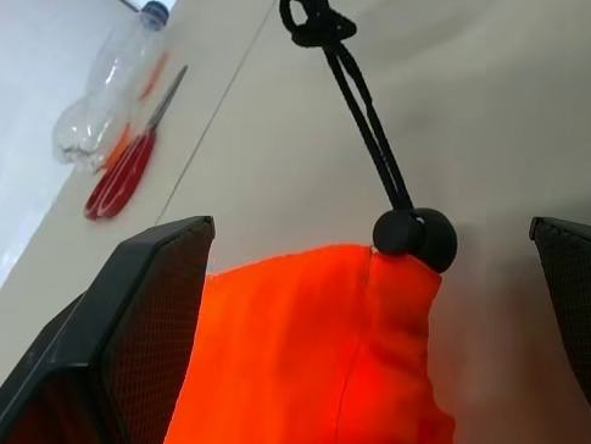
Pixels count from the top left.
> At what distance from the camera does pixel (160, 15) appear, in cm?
59
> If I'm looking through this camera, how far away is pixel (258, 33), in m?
0.36
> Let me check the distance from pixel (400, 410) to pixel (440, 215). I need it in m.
0.04
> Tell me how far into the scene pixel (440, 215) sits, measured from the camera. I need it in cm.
10
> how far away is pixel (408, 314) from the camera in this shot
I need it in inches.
4
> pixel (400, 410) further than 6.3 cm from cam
Yes.
